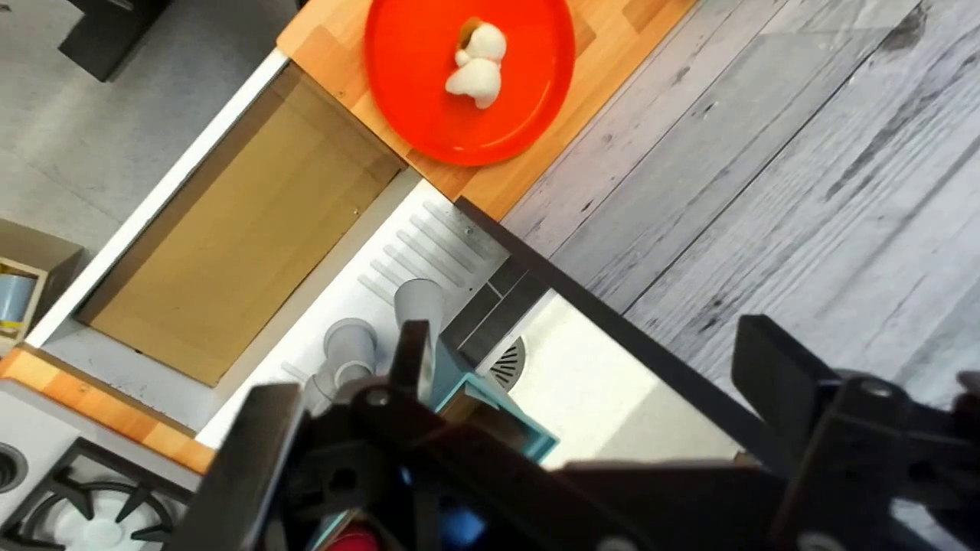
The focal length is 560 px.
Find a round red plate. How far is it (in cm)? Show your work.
Position in the image: (471, 136)
Opposite edges: (370, 83), (570, 83)
Size in pixels = 570 − 370 = 200 px
Actual size ≈ 16.6 cm
Depth = focal length × actual size / size in pixels = 560 × 16.6 / 200 = 46.5 cm
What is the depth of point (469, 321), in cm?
51.4
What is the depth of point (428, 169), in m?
0.493
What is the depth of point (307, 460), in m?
0.107
